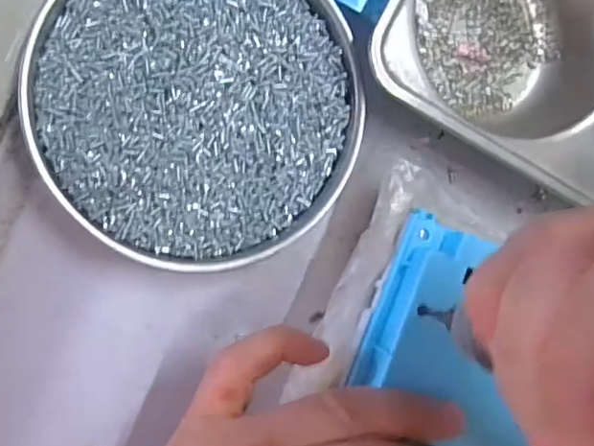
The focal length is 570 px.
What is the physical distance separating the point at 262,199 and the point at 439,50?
0.367 ft

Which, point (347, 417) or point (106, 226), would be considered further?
point (106, 226)

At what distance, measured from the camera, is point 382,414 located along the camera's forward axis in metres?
0.198

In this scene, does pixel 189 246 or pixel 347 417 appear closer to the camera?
pixel 347 417

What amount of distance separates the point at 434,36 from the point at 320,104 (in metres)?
0.071

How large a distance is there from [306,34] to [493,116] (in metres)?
0.100

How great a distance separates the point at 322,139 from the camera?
0.824 ft

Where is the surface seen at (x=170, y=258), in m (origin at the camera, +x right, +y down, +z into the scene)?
(-0.053, 0.015, 0.236)

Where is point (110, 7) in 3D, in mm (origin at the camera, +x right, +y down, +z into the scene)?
(-76, -88, 222)

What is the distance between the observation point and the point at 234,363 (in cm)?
20.2

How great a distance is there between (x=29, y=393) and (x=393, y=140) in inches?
7.79

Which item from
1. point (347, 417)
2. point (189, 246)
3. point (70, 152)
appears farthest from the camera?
point (189, 246)

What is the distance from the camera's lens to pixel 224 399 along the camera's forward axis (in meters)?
0.203

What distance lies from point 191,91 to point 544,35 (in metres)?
0.172

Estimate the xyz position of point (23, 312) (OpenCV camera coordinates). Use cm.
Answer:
(-11.5, 3.8, 23.1)

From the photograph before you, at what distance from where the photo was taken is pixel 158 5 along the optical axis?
22.7 centimetres

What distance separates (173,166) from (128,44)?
0.177 feet

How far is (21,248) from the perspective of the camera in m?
0.230

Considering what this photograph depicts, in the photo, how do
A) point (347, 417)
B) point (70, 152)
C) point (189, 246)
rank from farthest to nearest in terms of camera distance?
point (189, 246), point (70, 152), point (347, 417)

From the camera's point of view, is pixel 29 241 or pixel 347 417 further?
pixel 29 241

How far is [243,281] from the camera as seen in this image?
25.9 cm

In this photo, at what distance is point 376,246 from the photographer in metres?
0.242

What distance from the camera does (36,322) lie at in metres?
0.233
